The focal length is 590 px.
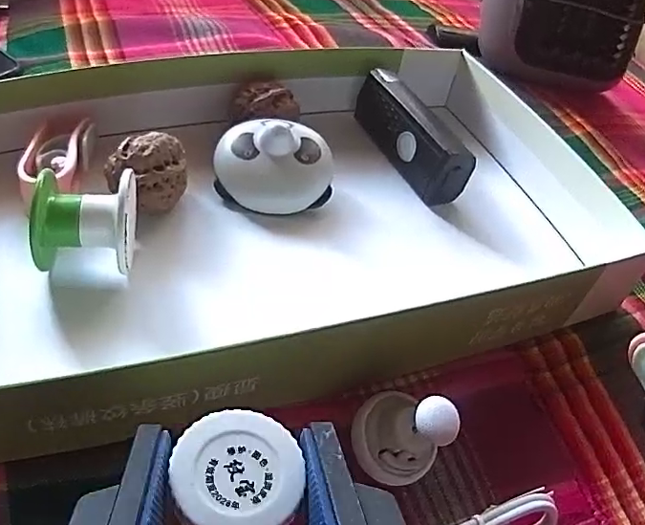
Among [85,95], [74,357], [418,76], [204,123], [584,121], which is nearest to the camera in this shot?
[74,357]

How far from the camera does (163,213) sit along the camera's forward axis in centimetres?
21.0

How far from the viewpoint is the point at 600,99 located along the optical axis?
37.6 centimetres

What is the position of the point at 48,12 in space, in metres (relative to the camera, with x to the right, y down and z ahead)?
(-0.170, -0.164, 0.325)

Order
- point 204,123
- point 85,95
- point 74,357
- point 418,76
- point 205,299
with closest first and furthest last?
point 74,357, point 205,299, point 85,95, point 204,123, point 418,76

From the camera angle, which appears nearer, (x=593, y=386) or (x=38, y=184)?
(x=38, y=184)

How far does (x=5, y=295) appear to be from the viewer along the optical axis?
0.557ft

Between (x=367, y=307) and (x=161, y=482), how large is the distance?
11.2 centimetres

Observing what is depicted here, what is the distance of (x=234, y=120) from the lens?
23.8 cm

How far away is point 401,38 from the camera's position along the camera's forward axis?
36.7 cm

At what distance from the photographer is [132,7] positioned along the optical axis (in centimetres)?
34.6

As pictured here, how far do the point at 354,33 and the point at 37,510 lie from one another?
0.325 meters

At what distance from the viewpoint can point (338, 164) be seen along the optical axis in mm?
250

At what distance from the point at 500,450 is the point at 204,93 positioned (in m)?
0.183

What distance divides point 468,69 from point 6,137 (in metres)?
0.219

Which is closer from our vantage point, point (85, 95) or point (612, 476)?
point (612, 476)

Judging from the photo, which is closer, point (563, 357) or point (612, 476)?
point (612, 476)

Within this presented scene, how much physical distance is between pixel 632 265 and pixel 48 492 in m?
0.204

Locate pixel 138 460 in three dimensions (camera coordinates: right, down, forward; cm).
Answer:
(-3.3, 3.6, 10.0)

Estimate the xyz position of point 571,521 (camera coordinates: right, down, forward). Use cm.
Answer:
(7.8, 7.6, 15.6)

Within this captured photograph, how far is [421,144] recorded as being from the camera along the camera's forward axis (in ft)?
0.781

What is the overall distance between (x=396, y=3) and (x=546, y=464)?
37.0 centimetres

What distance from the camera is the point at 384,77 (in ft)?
0.841
